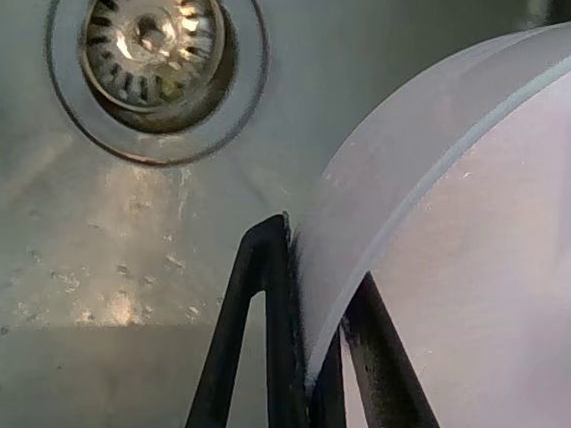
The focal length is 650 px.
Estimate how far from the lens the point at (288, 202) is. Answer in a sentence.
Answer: The range from the camera to the point at (288, 202) is 15.9 in.
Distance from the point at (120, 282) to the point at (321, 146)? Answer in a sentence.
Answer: The distance from the point at (321, 146) to the point at (120, 282) is 5.8 in.
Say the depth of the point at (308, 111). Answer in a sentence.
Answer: From the viewpoint of this photo, the point at (308, 111) is 15.5 in away.
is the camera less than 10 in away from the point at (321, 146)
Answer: Nope.
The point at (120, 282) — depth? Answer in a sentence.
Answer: The point at (120, 282) lies at roughly 14.2 in from the camera.
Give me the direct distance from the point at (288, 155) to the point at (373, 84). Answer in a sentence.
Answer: The distance of the point at (288, 155) from the point at (373, 84) is about 2.7 in.
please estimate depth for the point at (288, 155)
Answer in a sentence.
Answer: From the lens, the point at (288, 155) is about 15.5 in away.
